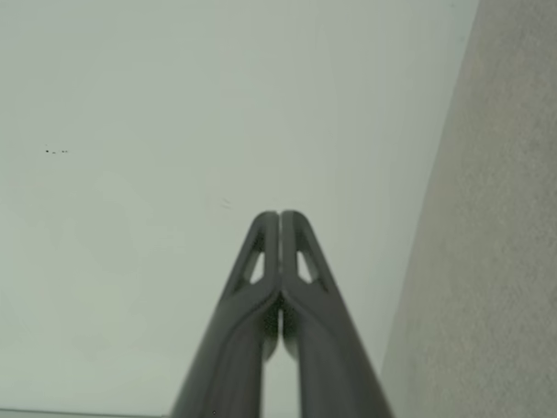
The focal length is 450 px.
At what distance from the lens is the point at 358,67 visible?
22.23 inches

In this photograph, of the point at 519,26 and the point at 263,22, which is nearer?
the point at 519,26

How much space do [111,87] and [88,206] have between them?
0.639 ft

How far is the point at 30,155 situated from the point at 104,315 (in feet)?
1.08

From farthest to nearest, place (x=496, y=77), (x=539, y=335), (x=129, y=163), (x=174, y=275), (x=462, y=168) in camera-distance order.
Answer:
(x=174, y=275)
(x=129, y=163)
(x=462, y=168)
(x=496, y=77)
(x=539, y=335)

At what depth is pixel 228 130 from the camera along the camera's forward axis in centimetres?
61.7

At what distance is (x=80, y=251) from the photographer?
2.386ft

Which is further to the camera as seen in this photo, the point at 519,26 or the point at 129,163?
the point at 129,163

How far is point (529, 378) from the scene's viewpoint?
0.23 m

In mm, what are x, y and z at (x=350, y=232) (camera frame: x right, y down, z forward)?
(116, 37, 721)

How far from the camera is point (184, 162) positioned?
644 millimetres

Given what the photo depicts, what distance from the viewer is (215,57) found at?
1.844 feet

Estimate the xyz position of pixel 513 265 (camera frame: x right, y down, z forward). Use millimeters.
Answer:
(131, 31, 251)

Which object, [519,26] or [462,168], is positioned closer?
[519,26]

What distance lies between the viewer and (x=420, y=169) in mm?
648

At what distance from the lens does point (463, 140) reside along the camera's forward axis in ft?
1.10

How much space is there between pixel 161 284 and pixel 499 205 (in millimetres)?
615

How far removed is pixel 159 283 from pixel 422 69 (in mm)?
530

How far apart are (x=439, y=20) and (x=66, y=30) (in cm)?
45.0

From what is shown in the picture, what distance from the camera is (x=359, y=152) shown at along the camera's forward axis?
0.64 m

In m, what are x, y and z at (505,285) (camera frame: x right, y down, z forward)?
(0.131, 0.044, 0.259)

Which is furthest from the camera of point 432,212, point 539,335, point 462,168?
point 432,212

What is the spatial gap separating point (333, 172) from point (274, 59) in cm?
18.5
